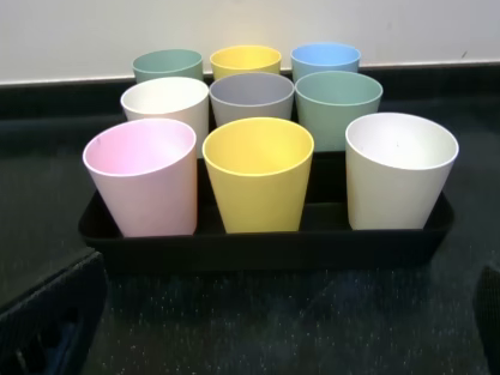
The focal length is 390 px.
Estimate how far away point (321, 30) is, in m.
0.463
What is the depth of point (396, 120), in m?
0.292
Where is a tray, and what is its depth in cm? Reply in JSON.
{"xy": [327, 247], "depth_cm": 26.9}
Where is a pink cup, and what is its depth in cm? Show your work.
Position in the image: (140, 152)
Edge pixels: (139, 120), (139, 236)
Span in the image = 236 - 120 = 116 px
Real span: about 8.8 cm
Depth = focal length * real span / span in the image = 390 * 8.8 / 116 = 29.6 cm
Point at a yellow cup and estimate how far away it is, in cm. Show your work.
Position in the image: (258, 147)
Edge pixels: (257, 117), (261, 231)
Span in the image = sqrt((261 - 257)^2 + (231 - 117)^2) = 114 px
Real span: about 8.4 cm
Depth = focal length * real span / span in the image = 390 * 8.4 / 114 = 28.7 cm
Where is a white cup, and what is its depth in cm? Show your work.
Position in the image: (402, 149)
Edge pixels: (402, 114), (402, 228)
Span in the image = 228 - 114 = 114 px
Real span: about 8.5 cm
Depth = focal length * real span / span in the image = 390 * 8.5 / 114 = 29.1 cm
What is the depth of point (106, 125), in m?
0.473
